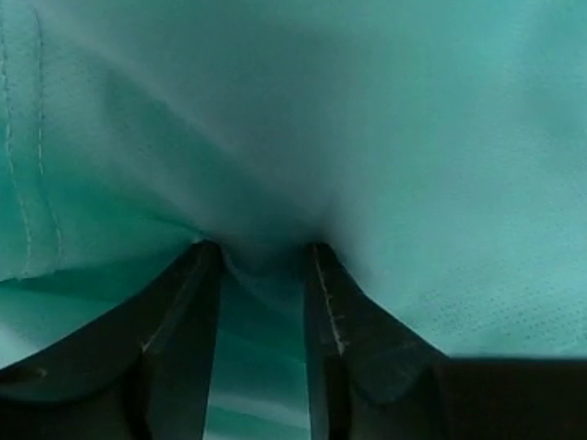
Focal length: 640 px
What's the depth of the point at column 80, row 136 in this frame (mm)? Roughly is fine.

121 millimetres

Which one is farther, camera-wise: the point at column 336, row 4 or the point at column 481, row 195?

The point at column 481, row 195

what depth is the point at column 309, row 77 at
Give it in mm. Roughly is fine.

115 millimetres

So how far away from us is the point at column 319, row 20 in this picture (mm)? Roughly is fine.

107 millimetres

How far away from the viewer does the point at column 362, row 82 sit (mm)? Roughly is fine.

115 millimetres

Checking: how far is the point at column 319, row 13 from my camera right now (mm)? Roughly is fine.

106 millimetres

